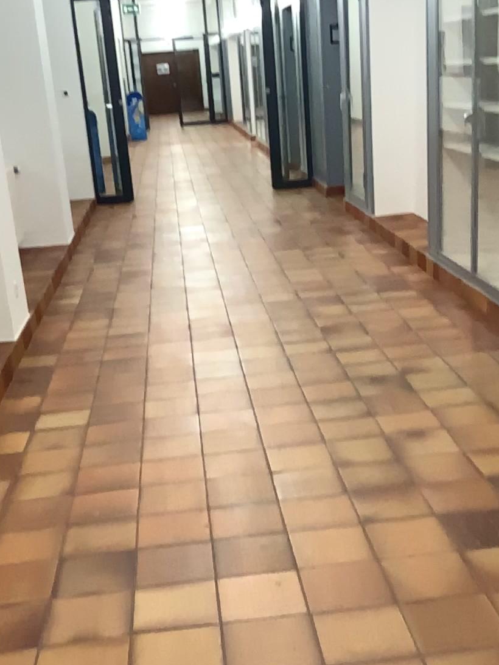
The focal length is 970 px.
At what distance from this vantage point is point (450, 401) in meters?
4.23

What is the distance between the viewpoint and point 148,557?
10.1 ft

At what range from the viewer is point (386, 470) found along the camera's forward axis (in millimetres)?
3588

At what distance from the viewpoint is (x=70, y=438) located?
4161 mm

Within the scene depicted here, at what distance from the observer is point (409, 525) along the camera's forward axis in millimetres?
3143

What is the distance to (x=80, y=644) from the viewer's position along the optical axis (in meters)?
2.61

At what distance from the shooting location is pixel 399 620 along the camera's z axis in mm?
2596

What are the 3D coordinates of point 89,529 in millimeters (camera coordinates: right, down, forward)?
(-547, 676, 3298)

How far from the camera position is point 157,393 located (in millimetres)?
4658

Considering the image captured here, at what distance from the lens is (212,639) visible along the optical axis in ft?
8.47
